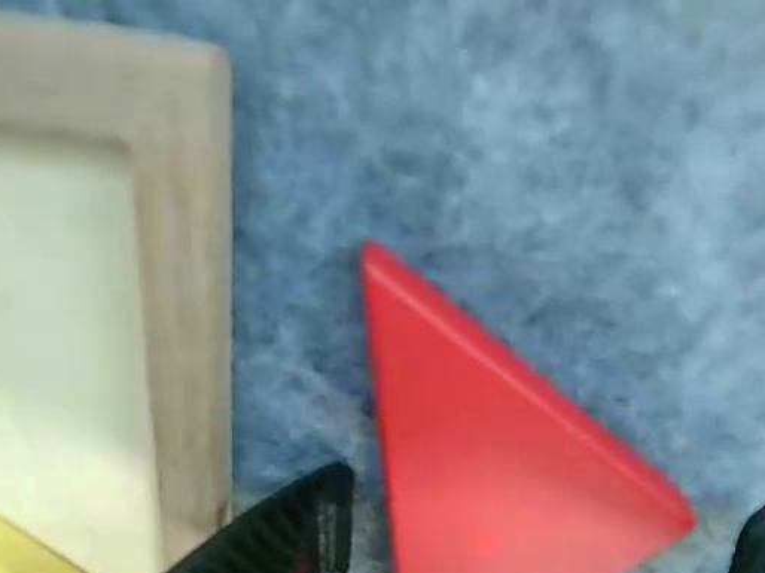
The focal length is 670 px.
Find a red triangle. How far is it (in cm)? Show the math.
Pixel: (523, 505)
Opposite edges: (384, 470), (624, 443)
Apparent span = √((624 - 384)² + (470 - 443)²) = 242 px
True span ≈ 3.7 cm
Depth = focal length · true span / apparent span = 670 · 3.7 / 242 = 10.2 cm
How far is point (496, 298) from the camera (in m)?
0.094
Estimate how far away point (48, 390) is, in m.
0.102
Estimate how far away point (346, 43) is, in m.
0.077
